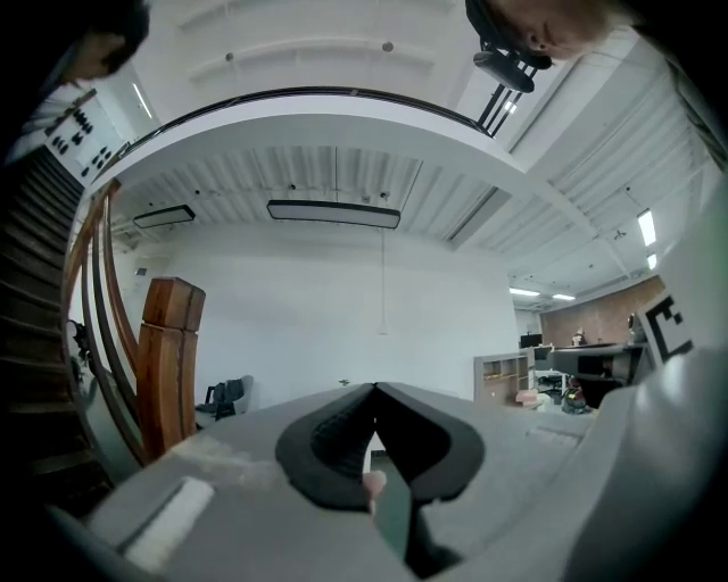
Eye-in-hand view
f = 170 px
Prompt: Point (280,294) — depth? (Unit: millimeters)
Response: 1685 mm, roughly.

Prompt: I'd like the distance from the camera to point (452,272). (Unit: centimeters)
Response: Point (452,272) sits about 207.7 cm away.

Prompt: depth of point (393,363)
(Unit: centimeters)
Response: Depth: 164.8 cm.

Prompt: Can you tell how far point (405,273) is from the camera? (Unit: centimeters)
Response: It's roughly 196.6 cm from the lens.

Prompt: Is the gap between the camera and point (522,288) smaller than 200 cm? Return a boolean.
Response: false

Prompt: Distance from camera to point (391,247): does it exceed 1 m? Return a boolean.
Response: true

